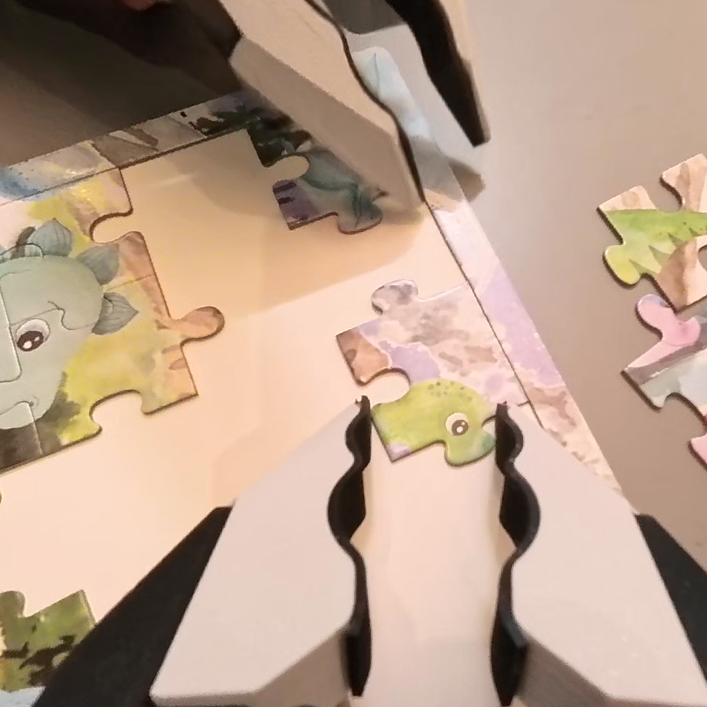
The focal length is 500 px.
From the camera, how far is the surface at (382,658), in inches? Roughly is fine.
I'd say 5 inches.
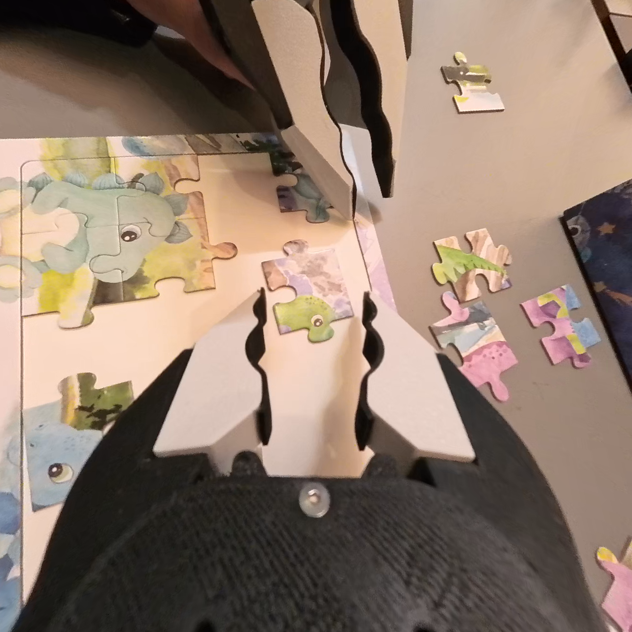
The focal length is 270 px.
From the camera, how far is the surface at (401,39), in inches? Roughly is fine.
I'd say 5 inches.
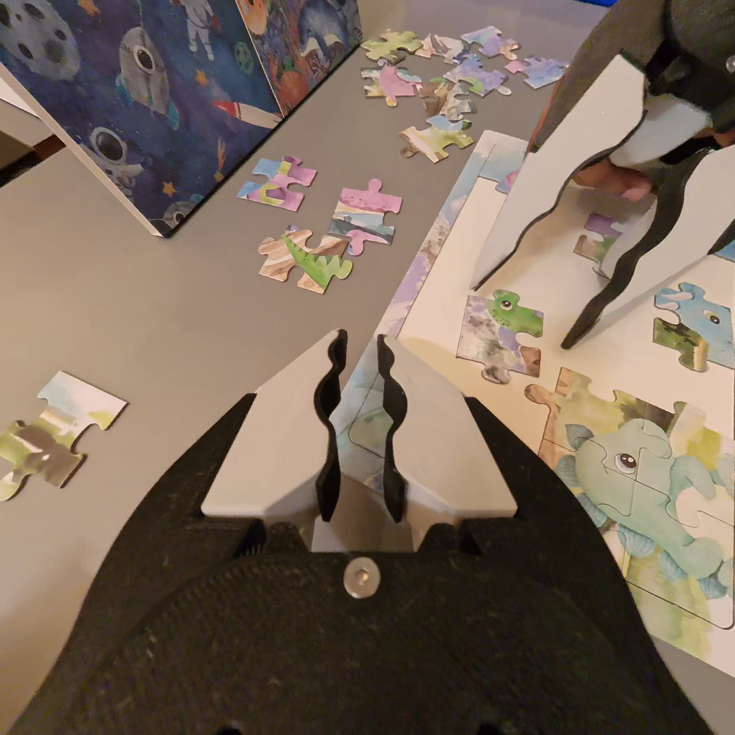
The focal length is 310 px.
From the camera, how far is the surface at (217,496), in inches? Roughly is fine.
I'd say 3 inches.
